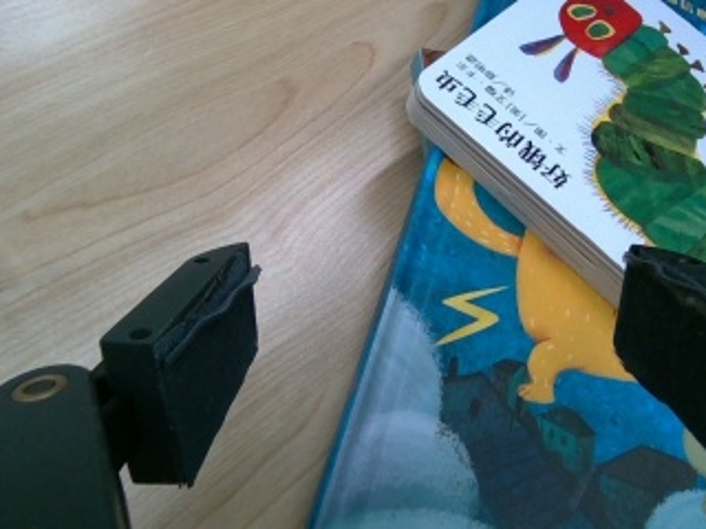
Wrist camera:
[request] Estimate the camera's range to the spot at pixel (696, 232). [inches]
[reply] 5.6 in
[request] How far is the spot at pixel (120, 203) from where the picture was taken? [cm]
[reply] 15.3 cm
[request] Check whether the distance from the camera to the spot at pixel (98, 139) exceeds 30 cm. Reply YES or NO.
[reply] NO
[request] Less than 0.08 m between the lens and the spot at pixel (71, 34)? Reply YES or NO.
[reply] NO
